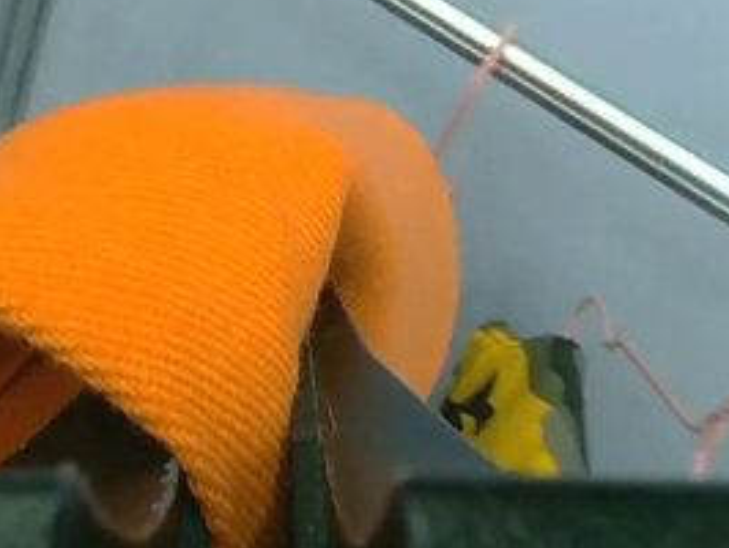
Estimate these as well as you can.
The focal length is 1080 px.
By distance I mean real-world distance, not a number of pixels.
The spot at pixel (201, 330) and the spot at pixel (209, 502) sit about 1.6 centimetres from each other.
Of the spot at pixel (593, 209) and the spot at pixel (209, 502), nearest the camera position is the spot at pixel (209, 502).
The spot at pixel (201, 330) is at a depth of 9.5 centimetres.
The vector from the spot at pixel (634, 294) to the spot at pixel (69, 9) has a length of 50.3 centimetres.
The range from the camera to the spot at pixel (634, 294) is 74.6 centimetres.
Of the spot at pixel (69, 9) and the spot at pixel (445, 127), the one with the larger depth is the spot at pixel (69, 9).
